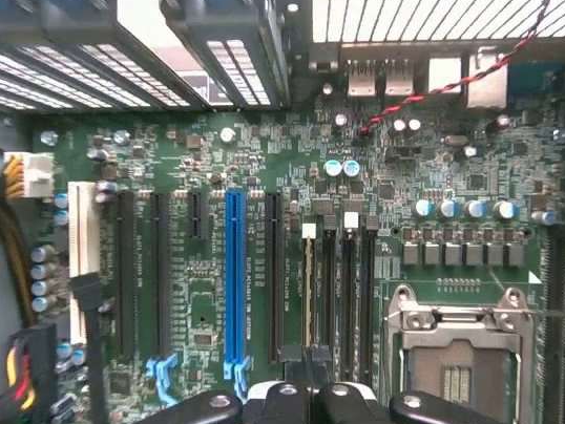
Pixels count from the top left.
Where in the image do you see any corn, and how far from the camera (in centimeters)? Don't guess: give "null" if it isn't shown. null
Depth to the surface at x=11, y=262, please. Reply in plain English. The z-distance from the camera to the surface at x=11, y=262 is 22.0 centimetres.
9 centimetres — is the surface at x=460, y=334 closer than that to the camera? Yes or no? no
